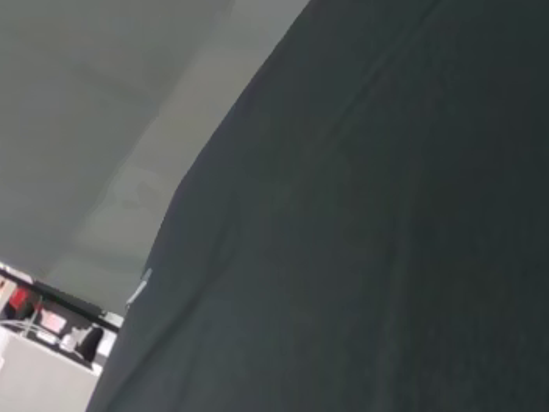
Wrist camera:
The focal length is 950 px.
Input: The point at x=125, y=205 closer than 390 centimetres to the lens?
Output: Yes
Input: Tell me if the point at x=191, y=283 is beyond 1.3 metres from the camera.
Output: No
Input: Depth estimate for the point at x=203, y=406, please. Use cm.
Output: 47.6 centimetres
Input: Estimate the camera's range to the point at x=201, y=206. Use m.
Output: 0.792 metres
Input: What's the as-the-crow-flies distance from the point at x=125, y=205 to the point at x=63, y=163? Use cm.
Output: 19.9 centimetres
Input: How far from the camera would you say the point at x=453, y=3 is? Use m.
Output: 0.439 metres
